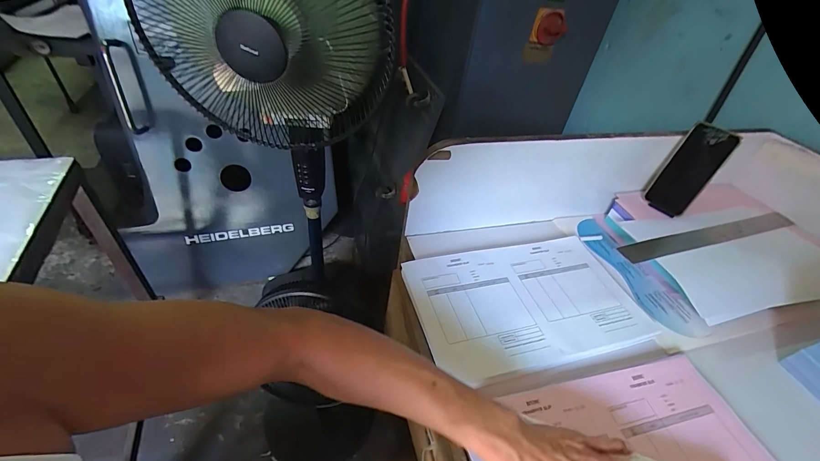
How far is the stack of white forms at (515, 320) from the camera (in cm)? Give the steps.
Endpoints: (431, 357), (638, 306)
Physical span ≈ 34.1 cm
Apparent span = √((638 - 431)² + (357 - 306)²) = 213 px
Focal length ≈ 360 px
Distance from the camera = focal length × physical span / apparent span = 360 × 34.1 / 213 = 57.6 cm
